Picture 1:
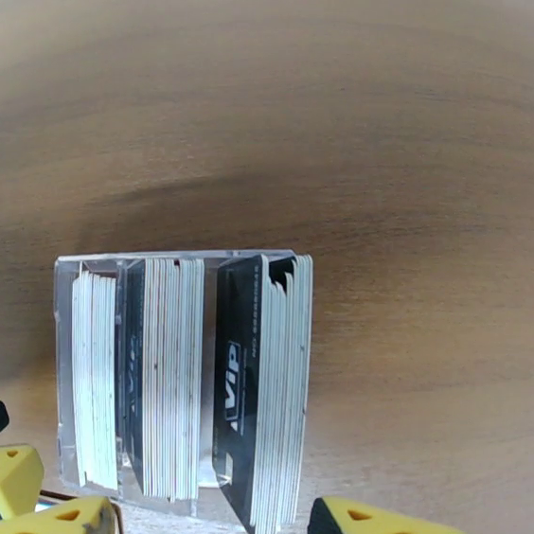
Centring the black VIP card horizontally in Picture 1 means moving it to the right.
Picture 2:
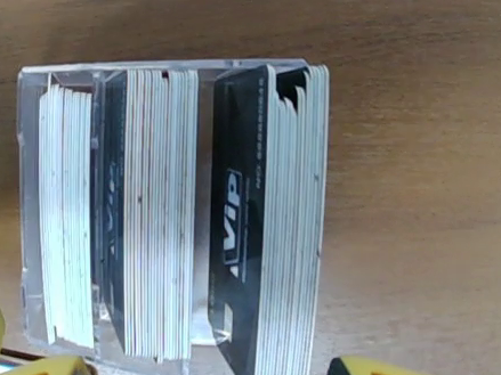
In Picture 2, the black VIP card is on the left.
